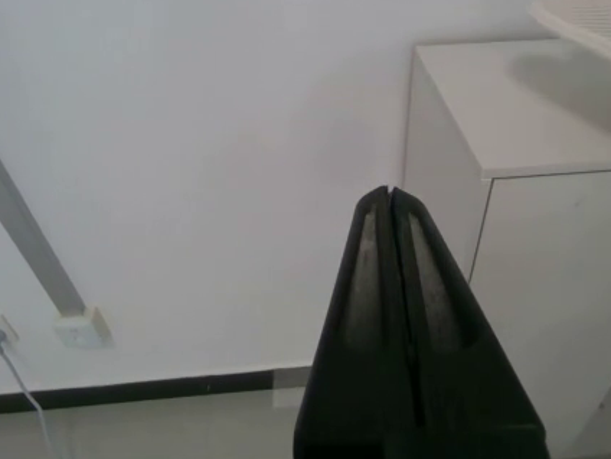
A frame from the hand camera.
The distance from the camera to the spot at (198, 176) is 0.670 metres.
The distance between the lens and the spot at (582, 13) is 0.331 metres.
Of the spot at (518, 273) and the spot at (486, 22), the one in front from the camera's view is the spot at (518, 273).
